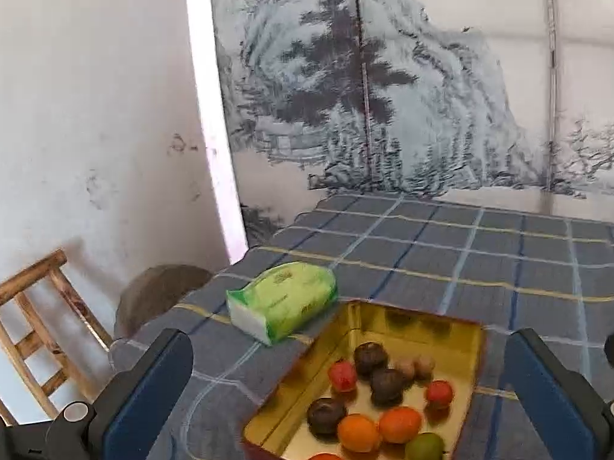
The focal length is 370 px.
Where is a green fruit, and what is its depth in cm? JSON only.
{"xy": [426, 452], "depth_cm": 26.9}
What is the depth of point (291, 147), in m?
1.101
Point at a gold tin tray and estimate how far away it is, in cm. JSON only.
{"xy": [278, 441], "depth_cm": 31.8}
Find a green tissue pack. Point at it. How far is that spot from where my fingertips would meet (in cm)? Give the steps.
Where the fingertips would meet: pixel (347, 320), depth ≈ 13.1 cm
Green tissue pack: pixel (288, 294), depth ≈ 47.6 cm
Ahead = object depth − fingertip depth = 47.6 − 13.1 = 34.5 cm
Right of the fingertips ≈ -7.7 cm
Down from the fingertips ≈ 5.7 cm
Distance = √(ahead² + right² + down²) = √(34.5² + (-7.7)² + 5.7²) = 35.8 cm
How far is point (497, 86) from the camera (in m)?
0.826
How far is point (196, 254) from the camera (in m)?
1.218
